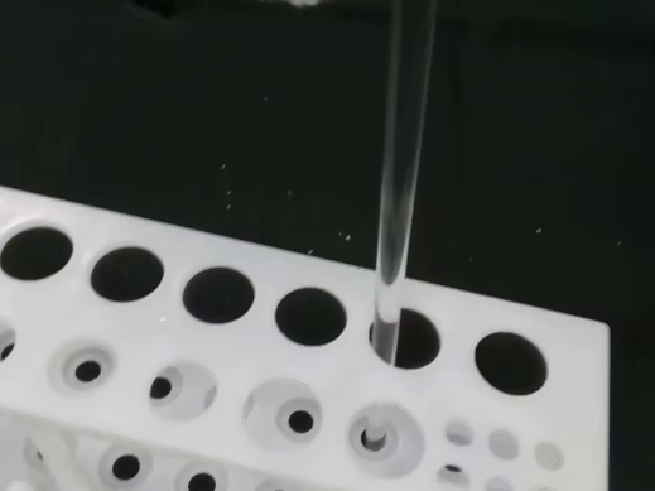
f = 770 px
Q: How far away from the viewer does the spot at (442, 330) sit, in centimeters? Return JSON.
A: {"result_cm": 22.6}
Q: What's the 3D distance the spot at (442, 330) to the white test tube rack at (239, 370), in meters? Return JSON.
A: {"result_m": 0.060}
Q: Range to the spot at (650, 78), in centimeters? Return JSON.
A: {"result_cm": 42.7}
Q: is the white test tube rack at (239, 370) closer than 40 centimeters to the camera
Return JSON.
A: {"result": true}
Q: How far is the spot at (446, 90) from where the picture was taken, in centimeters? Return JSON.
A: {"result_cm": 41.1}
